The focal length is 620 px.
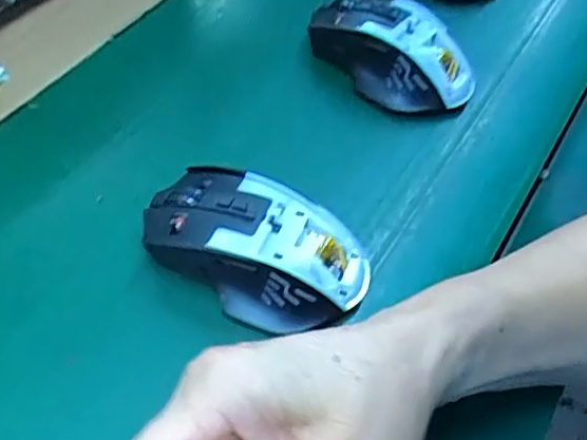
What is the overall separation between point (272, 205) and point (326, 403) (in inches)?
5.48

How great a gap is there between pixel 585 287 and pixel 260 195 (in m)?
0.149

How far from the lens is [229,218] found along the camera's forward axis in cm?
29.3

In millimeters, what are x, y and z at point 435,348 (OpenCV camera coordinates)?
(48, 43, 209)

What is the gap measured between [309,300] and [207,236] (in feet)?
0.187

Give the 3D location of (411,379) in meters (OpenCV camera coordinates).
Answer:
(0.037, 0.050, 0.194)

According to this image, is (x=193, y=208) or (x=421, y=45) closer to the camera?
(x=193, y=208)

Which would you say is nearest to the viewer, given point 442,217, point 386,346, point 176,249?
point 386,346

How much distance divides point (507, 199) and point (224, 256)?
0.184m

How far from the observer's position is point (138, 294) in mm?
307

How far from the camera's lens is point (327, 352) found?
194 mm

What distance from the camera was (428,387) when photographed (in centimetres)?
19.9

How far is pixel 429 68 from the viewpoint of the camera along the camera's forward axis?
1.291 ft

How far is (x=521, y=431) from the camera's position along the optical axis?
0.865ft

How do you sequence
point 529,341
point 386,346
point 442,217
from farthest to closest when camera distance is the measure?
point 442,217 > point 529,341 > point 386,346

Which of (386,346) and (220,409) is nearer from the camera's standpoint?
(220,409)

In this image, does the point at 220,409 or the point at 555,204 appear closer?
the point at 220,409

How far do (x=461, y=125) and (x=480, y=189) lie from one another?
0.153ft

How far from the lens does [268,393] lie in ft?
0.581

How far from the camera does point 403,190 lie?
35.8cm

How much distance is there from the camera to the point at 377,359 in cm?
19.6

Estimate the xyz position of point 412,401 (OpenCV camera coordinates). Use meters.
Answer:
(0.036, 0.056, 0.190)
